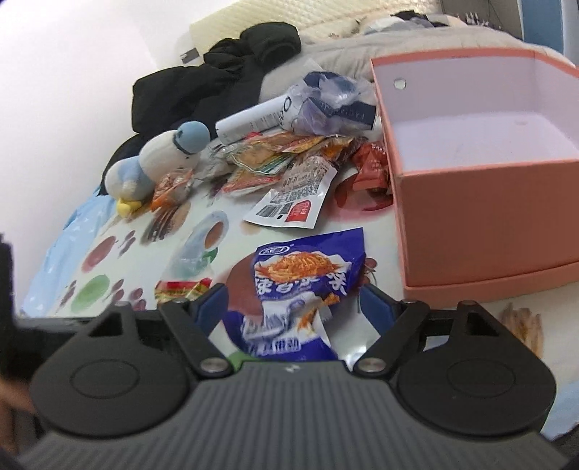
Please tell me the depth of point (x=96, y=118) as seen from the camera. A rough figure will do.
1.28 metres from the camera.
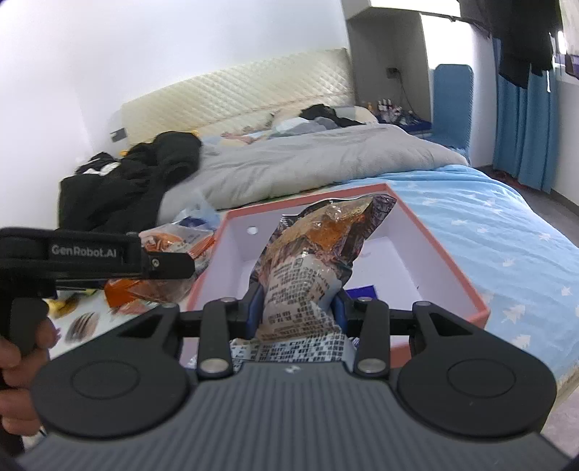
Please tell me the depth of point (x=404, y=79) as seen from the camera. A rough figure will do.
1.74 metres from the camera.
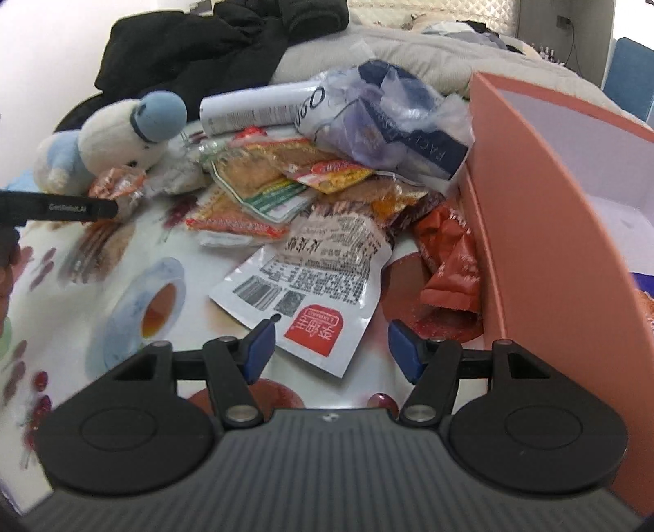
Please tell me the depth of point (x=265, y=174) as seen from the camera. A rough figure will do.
0.29 metres from the camera.
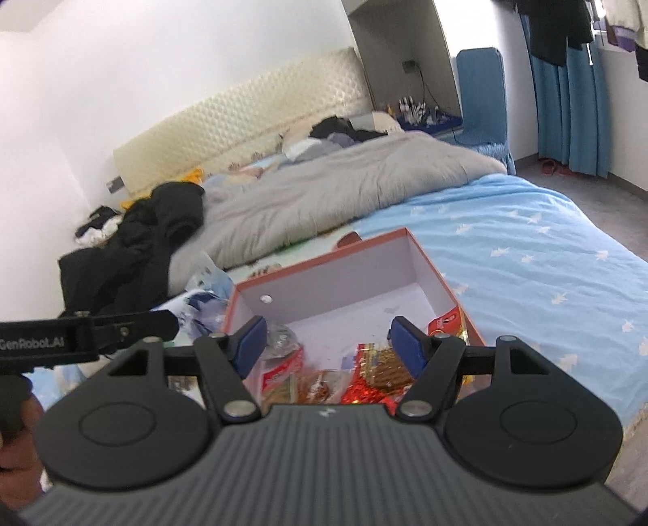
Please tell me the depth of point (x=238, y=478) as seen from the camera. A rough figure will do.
0.04 metres from the camera.
